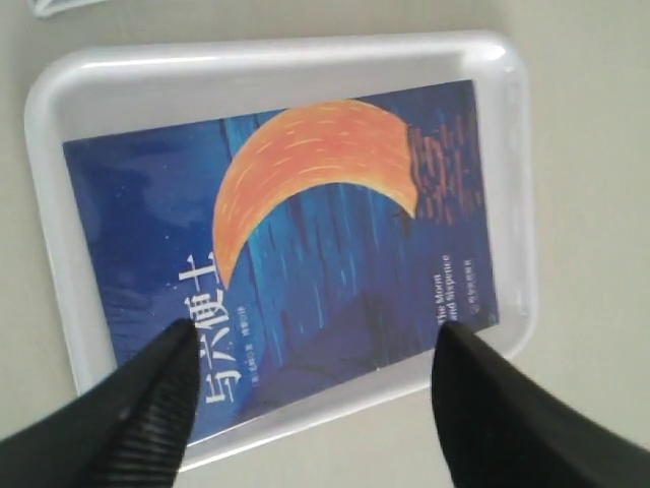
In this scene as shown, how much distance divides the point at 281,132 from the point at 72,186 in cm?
9.8

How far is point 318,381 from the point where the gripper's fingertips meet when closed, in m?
0.16

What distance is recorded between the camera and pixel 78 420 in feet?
0.24

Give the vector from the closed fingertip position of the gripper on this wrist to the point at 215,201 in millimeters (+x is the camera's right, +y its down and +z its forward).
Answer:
(-51, -42, 120)

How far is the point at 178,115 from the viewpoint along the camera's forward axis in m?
0.23

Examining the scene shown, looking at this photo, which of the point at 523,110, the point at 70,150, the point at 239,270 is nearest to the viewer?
the point at 70,150

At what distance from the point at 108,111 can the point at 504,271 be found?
0.24 metres

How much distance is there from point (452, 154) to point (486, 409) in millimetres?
219

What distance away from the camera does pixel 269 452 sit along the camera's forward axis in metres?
0.27

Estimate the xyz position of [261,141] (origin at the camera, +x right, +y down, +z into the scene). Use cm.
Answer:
(-3.1, -4.0, 24.7)

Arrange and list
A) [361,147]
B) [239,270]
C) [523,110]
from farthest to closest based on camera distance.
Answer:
1. [523,110]
2. [361,147]
3. [239,270]

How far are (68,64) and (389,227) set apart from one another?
0.566 ft

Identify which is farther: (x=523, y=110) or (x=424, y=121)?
(x=523, y=110)

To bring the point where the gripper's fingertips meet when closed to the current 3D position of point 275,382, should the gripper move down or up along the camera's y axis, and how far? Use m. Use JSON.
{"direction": "down", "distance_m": 0.050}

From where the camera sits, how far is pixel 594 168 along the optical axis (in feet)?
1.14

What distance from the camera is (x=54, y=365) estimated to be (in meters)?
0.23

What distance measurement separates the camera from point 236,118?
0.24 metres

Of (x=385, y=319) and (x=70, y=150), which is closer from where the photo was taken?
(x=70, y=150)

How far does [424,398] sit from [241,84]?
0.691 feet

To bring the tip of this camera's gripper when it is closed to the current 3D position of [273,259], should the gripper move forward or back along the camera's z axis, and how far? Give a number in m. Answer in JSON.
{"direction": "forward", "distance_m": 0.133}

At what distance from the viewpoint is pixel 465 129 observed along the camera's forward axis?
0.29 meters

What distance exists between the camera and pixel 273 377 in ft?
0.84

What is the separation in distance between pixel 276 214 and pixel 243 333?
62 millimetres

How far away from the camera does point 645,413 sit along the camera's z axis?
38.7cm

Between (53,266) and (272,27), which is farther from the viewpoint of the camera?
(272,27)

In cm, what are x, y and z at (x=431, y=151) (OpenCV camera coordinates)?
(6.1, -4.1, 28.5)

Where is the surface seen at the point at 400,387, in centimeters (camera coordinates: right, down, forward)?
(4.5, 9.5, 29.2)
